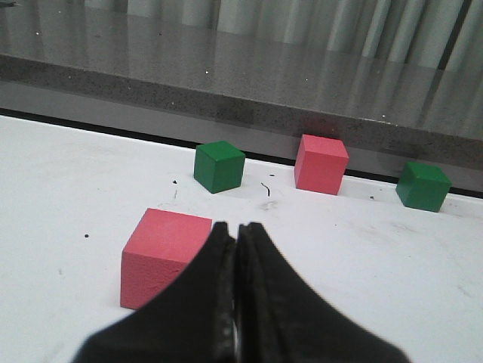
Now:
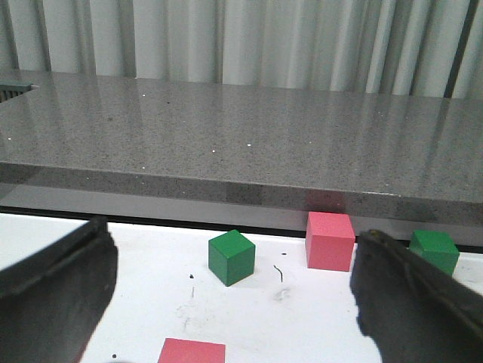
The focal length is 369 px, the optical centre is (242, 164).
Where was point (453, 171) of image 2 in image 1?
[449, 115]
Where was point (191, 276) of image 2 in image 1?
[174, 182]
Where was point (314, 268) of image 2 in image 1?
[302, 188]
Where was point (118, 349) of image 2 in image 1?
[92, 231]
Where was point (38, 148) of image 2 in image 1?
[16, 45]
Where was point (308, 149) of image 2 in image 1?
[304, 83]
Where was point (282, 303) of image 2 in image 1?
[268, 212]
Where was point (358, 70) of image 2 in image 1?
[357, 32]
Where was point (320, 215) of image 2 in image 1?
[314, 138]
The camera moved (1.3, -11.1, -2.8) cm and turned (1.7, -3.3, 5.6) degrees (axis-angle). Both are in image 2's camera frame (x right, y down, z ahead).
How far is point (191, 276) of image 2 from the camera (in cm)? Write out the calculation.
In image 1: (174, 182)
Lens distortion: small
Without the rotation = (174, 182) rotated by (-1.7, 3.3, -5.6) degrees = (198, 198)
Parallax in y = 198 - 276 = -78 px
Pixels from centre = 198 - 164 = 34 px
Depth = (focal length · move down - pixels from centre · move ahead) / parallax = (369 · (-11.1) - 34 · (-2.8)) / (-78) = (-4095.9 - (-95.2)) / (-78) = -4000.7 / (-78) = 51.3 cm
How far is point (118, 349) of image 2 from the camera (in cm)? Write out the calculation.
In image 1: (92, 231)
Lens distortion: small
Without the rotation = (92, 231) rotated by (-1.7, 3.3, -5.6) degrees = (123, 254)
Parallax in y = 254 - 349 = -95 px
Pixels from centre = 254 - 164 = 90 px
Depth = (focal length · move down - pixels from centre · move ahead) / parallax = (369 · (-11.1) - 90 · (-2.8)) / (-95) = (-4095.9 - (-252)) / (-95) = -3843.9 / (-95) = 40.5 cm
